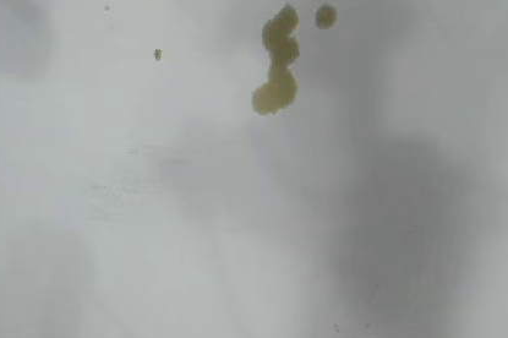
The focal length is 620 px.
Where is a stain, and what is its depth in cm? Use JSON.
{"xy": [276, 93], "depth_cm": 37.2}
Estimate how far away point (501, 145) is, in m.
0.295
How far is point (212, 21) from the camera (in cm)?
39.8
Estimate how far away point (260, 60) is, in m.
0.377
